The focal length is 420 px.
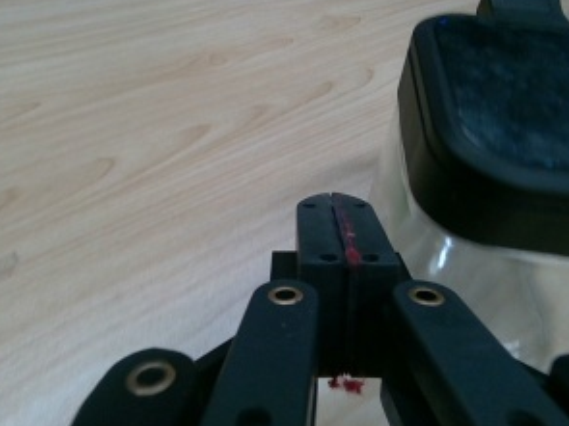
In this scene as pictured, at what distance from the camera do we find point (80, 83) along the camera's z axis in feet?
0.775

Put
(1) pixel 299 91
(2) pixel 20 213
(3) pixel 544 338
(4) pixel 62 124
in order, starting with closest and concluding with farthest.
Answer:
1. (3) pixel 544 338
2. (2) pixel 20 213
3. (4) pixel 62 124
4. (1) pixel 299 91

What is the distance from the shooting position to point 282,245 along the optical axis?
17.1 cm

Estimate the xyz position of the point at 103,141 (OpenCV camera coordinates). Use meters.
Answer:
(-0.089, -0.035, 0.205)

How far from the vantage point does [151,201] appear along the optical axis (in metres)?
0.182

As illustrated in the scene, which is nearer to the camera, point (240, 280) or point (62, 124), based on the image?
point (240, 280)

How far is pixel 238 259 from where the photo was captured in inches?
6.51

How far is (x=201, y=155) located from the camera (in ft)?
0.669

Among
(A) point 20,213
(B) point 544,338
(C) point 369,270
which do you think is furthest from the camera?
(A) point 20,213

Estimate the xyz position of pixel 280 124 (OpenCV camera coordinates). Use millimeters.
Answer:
(-2, -48, 224)

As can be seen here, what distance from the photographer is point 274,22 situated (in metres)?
0.304

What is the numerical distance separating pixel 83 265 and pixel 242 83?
140 mm

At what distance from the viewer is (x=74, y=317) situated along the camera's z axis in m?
0.145

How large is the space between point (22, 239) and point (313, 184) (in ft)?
0.405

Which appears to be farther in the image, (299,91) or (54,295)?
(299,91)

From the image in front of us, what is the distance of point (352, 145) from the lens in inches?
8.50

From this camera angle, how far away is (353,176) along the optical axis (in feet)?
0.659

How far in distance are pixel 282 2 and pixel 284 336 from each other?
323mm

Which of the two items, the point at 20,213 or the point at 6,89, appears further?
the point at 6,89

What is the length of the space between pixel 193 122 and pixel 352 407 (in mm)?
157

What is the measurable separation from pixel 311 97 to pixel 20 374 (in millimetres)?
190

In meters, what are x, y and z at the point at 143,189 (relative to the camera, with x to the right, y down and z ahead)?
(-0.063, -0.010, 0.186)

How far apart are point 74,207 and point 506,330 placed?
0.581 ft
